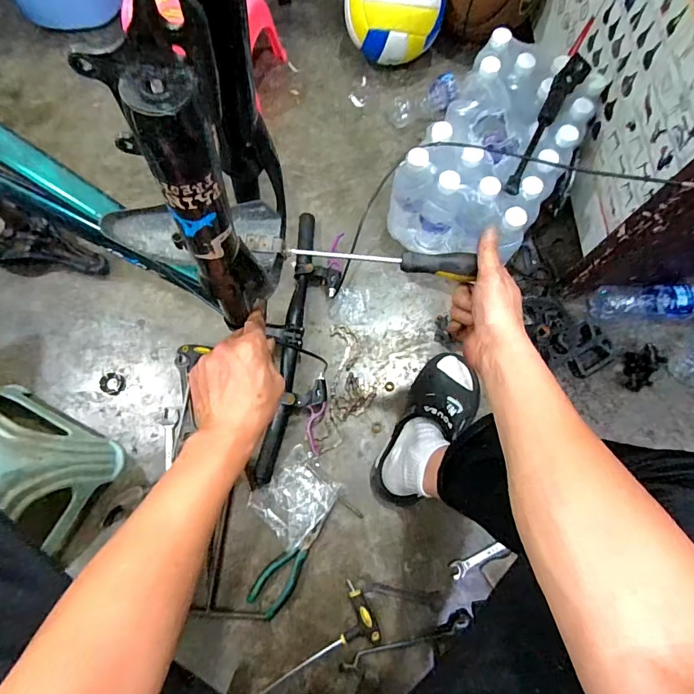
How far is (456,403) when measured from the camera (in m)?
0.72

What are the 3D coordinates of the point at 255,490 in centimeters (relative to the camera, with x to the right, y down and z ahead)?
(-15.5, 24.4, 73.4)

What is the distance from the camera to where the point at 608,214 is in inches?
30.31

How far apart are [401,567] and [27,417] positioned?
2.351 ft

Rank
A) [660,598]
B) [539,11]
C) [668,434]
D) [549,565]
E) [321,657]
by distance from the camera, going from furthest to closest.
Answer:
[539,11] → [668,434] → [321,657] → [549,565] → [660,598]

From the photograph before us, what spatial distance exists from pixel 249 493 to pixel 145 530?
1.424 feet

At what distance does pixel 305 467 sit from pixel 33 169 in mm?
565

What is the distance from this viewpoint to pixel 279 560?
2.304 ft

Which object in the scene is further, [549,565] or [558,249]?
[558,249]

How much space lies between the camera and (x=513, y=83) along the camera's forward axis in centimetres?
75.1

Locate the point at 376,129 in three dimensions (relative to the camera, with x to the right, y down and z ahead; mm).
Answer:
(64, -480, 954)

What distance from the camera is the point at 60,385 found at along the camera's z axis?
807mm

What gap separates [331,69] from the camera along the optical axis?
1004mm

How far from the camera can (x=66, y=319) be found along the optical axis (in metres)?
0.85

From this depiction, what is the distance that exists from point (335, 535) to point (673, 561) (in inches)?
21.92

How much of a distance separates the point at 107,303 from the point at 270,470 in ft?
1.53

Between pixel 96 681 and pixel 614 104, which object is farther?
pixel 614 104

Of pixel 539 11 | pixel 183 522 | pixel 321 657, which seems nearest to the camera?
pixel 183 522

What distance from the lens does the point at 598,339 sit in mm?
799

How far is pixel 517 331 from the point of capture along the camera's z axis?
16.01 inches

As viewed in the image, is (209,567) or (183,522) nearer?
(183,522)

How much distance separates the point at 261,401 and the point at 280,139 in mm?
724

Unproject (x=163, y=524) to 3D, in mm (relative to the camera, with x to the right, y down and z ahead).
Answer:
(-136, 132, 321)
